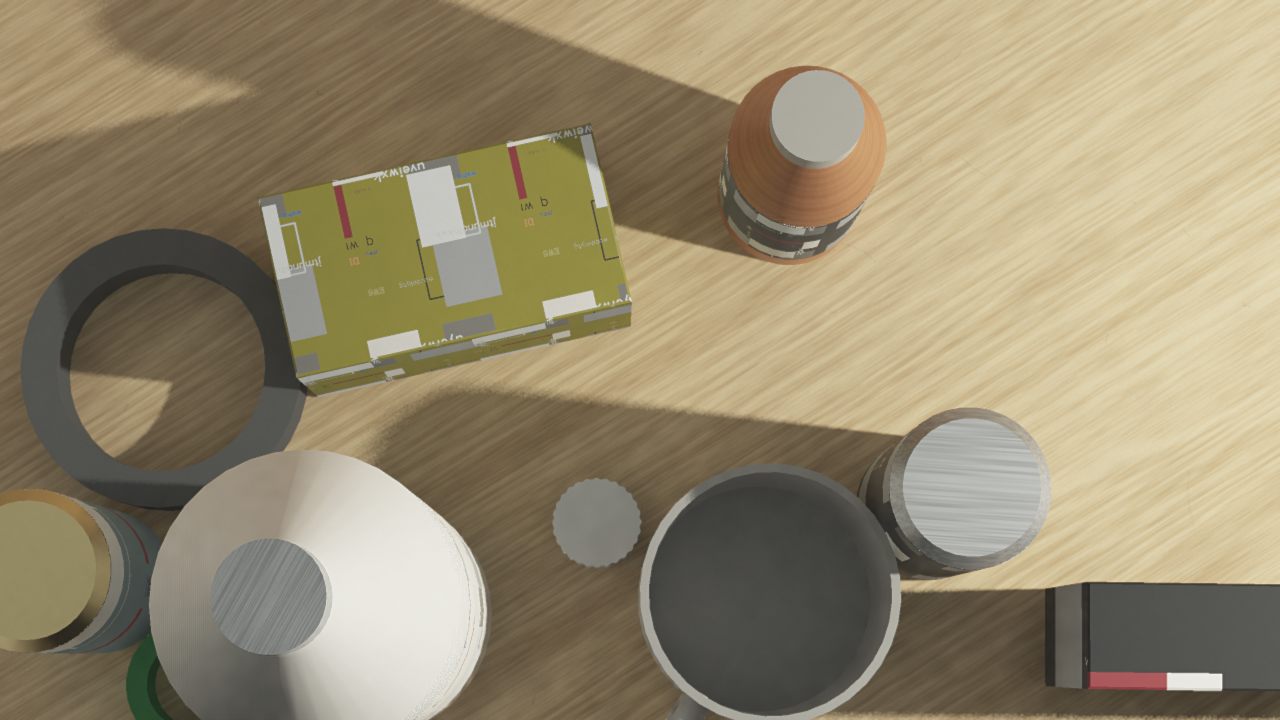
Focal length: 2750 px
What is the distance between the camera and the can at (x=72, y=575)? (Unit: centimeters)
=> 88.7
What is the distance between the camera and point (x=1271, y=599)? (Unit: centimeters)
=> 93.0
What is the distance between the camera and the bottle at (x=316, y=596)? (Unit: centimeters)
=> 71.1
